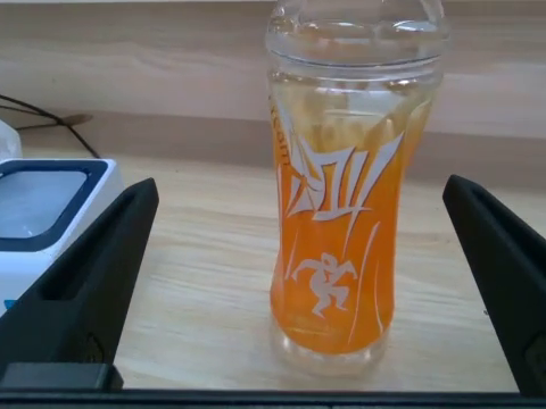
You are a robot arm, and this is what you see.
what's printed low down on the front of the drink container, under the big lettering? a white dancing figure
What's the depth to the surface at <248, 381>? 8.3 in
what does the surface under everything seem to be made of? it looks like it's made of pale wood.
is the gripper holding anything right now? no, nothing
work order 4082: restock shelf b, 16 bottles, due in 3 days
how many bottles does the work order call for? 16 bottles
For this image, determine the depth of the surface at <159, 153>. 17.6 in
